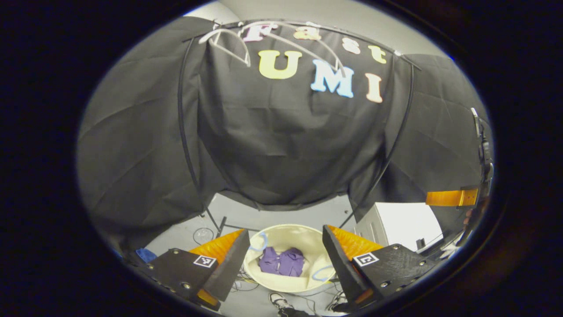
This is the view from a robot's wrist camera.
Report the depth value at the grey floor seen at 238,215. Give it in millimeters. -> Depth: 1021mm.
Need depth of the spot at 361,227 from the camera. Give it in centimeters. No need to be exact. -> I'd say 67cm.
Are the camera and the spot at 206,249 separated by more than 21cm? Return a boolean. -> false
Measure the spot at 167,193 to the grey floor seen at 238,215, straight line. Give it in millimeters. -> They're about 601mm apart.
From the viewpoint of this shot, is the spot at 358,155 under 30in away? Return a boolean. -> false
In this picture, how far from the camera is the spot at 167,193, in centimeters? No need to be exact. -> Close to 76cm.
